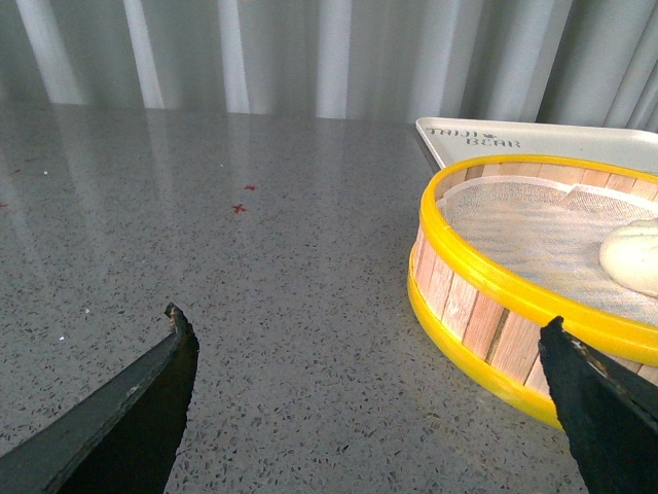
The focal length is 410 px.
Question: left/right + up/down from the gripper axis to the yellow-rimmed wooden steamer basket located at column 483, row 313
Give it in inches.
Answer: right 2.7 in, then down 2.5 in

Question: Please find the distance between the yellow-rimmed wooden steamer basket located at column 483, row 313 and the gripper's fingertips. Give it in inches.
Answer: 5.0 in

